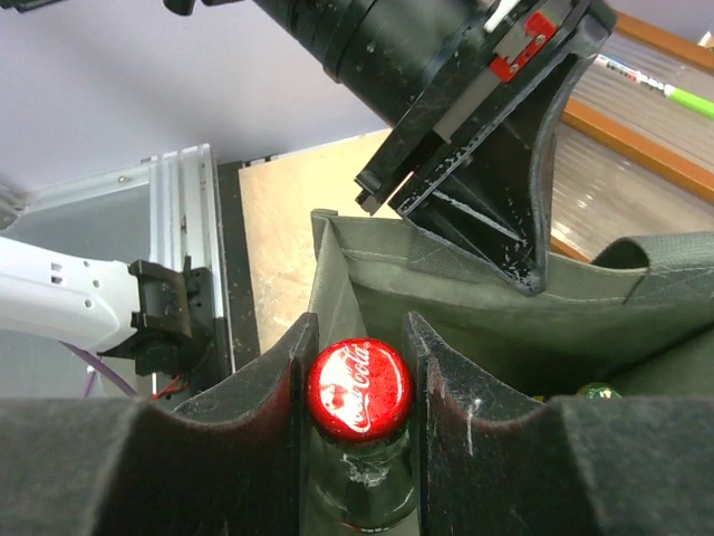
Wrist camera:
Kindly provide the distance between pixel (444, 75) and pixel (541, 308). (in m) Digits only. 0.146
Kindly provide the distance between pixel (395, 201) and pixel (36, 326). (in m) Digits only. 0.282
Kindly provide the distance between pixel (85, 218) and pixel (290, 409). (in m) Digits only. 0.644
